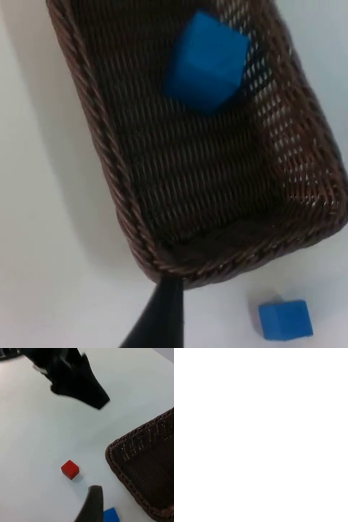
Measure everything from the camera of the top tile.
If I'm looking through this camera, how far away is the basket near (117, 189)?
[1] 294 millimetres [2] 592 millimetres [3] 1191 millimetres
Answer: [1]
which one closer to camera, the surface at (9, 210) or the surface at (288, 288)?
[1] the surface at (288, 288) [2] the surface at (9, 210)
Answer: [2]
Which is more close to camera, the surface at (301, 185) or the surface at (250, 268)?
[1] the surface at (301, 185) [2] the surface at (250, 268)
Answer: [2]
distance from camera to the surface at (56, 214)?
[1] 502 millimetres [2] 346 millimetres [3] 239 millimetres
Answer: [2]
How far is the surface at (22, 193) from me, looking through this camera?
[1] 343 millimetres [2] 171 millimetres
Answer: [1]
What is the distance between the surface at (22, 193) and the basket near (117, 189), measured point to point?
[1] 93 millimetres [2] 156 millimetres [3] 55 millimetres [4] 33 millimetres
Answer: [1]
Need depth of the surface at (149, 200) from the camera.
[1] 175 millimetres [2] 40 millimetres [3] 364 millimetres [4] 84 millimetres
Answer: [3]
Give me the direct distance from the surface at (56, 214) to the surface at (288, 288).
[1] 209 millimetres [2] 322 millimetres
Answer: [1]
